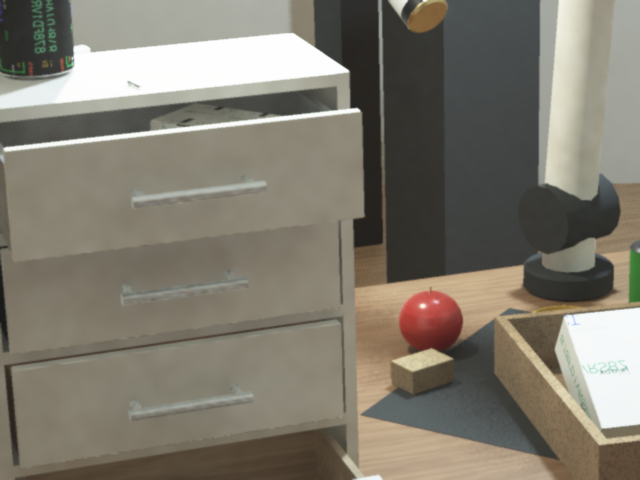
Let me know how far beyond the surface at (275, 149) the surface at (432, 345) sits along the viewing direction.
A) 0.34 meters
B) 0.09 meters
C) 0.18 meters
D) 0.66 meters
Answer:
D
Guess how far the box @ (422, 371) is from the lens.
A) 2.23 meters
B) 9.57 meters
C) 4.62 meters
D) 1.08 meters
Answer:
A
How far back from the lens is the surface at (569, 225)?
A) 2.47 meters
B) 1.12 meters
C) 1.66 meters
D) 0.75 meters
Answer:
A
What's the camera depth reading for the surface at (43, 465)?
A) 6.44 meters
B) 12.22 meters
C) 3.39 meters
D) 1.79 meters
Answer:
D
